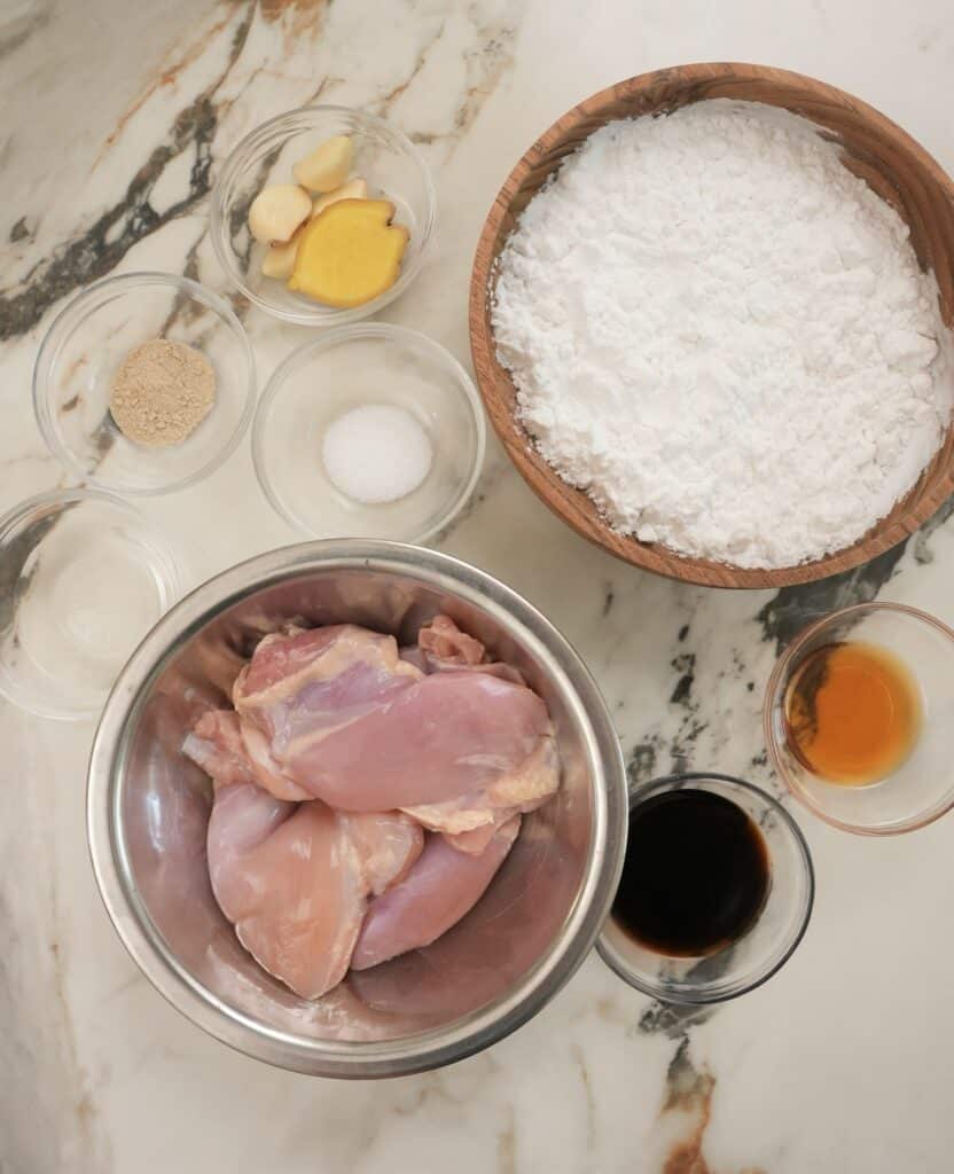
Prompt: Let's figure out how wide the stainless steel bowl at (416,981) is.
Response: 0.178m

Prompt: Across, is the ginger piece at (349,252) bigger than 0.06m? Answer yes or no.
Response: no

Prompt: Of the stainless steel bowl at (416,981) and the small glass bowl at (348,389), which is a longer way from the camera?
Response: the small glass bowl

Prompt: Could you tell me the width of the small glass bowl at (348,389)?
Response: 0.091m

